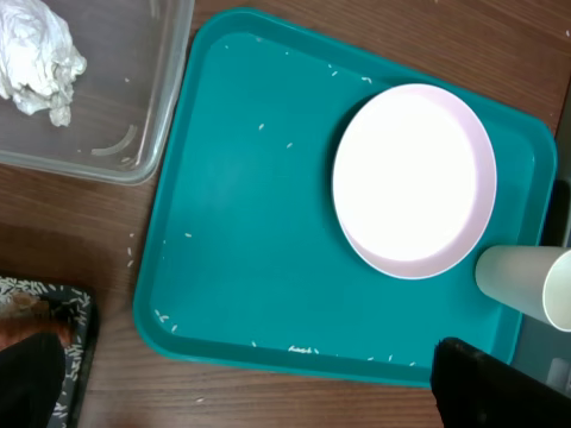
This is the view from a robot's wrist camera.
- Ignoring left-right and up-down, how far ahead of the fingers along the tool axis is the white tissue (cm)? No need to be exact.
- Approx. 20 centimeters.
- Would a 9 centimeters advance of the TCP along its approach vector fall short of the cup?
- Yes.
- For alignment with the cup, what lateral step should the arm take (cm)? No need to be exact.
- Right by 26 centimeters.
